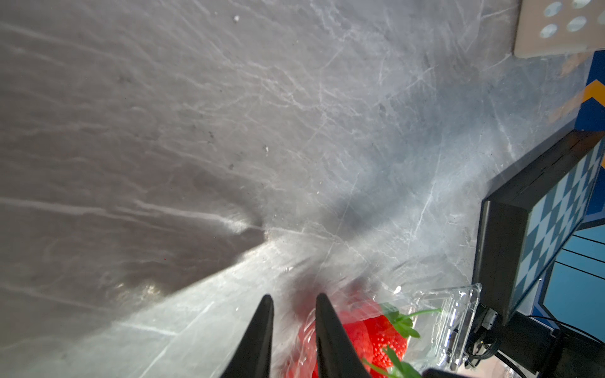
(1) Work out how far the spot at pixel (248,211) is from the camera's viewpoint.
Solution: Close to 10.9 cm.
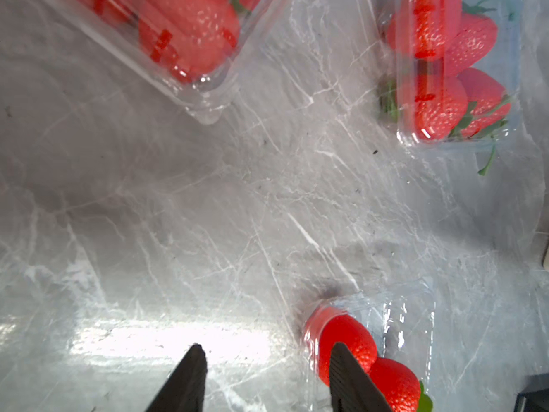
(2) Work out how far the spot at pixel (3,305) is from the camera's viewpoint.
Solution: Close to 11.9 cm.
